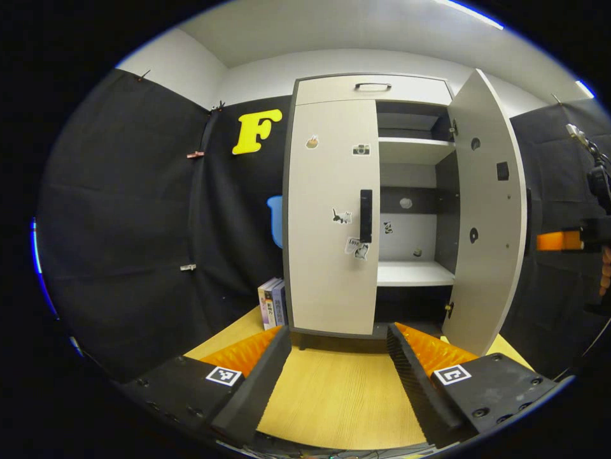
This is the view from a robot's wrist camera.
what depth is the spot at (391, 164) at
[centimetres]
around 72.2 centimetres
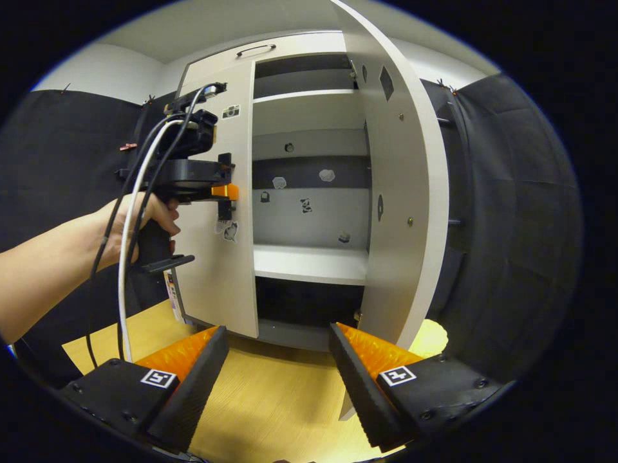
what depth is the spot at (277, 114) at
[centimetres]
around 48.7 centimetres
